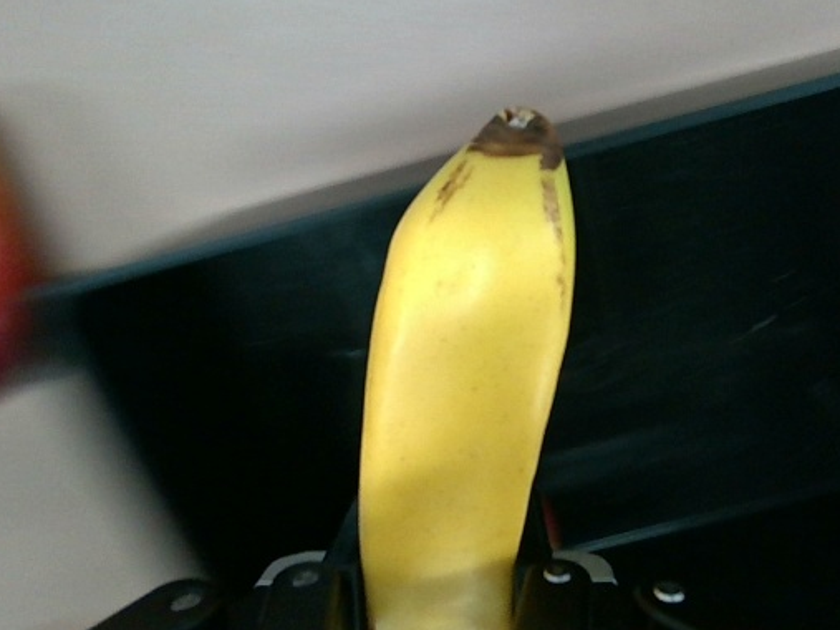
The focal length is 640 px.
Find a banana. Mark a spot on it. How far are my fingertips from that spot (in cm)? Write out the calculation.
Where the fingertips would meet: at (448, 525), depth ≈ 16.4 cm
Banana: at (461, 392), depth ≈ 11.0 cm
Ahead = object depth - fingertip depth = 11.0 - 16.4 = -5.4 cm
Right of the fingertips ≈ 0.6 cm
Down from the fingertips ≈ -4.4 cm
Distance = √(ahead² + right² + down²) = √((-5.4)² + 0.6² + (-4.4)²) = 7.0 cm
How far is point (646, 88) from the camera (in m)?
0.26
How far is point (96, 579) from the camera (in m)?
0.33
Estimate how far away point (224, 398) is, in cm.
27.9
